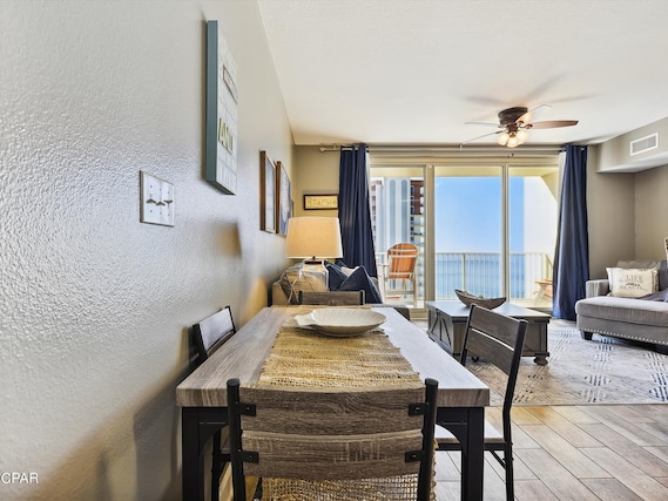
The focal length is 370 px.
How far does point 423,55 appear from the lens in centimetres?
295

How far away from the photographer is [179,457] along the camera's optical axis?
3.50 feet

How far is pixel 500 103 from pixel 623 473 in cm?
340

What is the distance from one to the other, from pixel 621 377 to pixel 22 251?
3.87 metres

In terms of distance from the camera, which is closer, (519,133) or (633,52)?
(633,52)

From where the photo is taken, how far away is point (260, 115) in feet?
7.90

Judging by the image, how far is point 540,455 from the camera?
6.31 ft

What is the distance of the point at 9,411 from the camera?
0.46 metres

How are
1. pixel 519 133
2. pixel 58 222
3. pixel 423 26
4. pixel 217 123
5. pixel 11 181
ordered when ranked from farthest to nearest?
pixel 519 133, pixel 423 26, pixel 217 123, pixel 58 222, pixel 11 181

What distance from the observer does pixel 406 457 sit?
0.63 metres

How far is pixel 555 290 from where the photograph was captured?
5.39 metres

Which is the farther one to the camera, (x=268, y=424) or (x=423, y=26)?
(x=423, y=26)

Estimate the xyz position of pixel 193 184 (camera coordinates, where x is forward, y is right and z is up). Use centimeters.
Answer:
(118, -45, 21)

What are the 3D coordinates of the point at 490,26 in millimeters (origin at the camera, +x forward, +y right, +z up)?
(2563, 1063, 1530)

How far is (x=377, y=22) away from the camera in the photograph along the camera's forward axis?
8.25ft

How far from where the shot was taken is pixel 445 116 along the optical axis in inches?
170

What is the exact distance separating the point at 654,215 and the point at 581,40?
3.78m

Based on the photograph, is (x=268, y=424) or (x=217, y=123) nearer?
(x=268, y=424)

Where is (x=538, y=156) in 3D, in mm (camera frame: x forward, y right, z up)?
(5633, 3053, 1405)

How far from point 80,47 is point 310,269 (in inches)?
90.8

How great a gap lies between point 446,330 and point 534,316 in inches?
30.5

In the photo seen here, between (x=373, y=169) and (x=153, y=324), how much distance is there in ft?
17.2

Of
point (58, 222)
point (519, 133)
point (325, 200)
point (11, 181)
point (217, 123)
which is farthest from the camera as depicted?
point (325, 200)
